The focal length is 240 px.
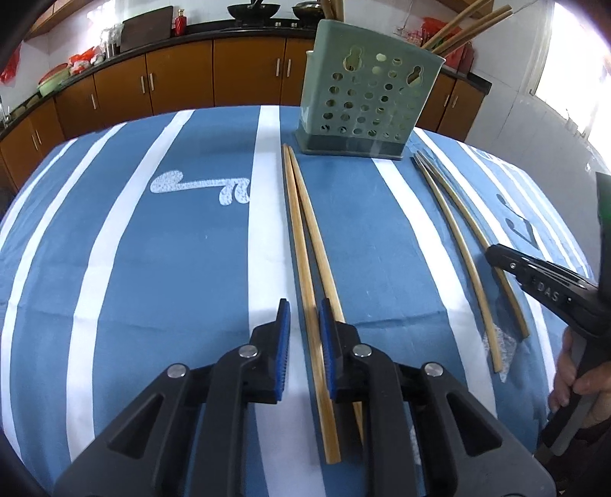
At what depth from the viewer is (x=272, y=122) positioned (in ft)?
0.914

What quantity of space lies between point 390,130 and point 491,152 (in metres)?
1.819

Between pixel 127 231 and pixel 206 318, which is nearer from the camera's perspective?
pixel 206 318

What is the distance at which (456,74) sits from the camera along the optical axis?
1.033 m

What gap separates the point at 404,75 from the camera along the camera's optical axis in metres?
0.168

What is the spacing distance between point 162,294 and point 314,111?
0.203m

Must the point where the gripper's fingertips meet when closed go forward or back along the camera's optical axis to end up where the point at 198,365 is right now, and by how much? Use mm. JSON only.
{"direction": "back", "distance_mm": 26}

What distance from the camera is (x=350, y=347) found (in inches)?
3.25

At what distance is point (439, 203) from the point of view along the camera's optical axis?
0.718ft

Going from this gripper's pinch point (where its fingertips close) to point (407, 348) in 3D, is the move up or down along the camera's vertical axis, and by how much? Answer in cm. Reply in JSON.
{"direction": "down", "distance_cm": 2.6}

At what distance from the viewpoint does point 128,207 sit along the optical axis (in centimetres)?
16.3

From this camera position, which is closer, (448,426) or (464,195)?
(448,426)

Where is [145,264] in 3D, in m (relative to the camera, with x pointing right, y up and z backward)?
(-0.110, -0.010, -0.135)

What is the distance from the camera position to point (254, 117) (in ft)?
0.933

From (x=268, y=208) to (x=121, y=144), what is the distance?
0.257 metres

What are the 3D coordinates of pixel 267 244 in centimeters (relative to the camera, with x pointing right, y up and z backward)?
(-2.5, 0.3, -15.8)

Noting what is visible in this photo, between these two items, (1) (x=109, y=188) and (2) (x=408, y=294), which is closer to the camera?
(2) (x=408, y=294)

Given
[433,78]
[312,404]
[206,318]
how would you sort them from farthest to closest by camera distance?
[433,78] > [206,318] > [312,404]

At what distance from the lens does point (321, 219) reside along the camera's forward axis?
0.591 feet

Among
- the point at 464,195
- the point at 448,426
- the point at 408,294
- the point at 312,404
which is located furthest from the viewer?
the point at 464,195

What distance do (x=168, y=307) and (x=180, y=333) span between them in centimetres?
1.9

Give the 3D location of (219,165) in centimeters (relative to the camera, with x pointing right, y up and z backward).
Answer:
(-8.3, 8.2, -20.9)

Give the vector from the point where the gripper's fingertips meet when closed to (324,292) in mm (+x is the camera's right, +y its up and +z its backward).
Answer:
(12, 9, -10)

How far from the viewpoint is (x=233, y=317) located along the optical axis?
0.125 meters

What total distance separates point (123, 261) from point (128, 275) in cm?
1.4

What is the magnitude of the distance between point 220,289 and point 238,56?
1306 mm

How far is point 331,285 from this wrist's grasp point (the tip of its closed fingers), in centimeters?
2.3
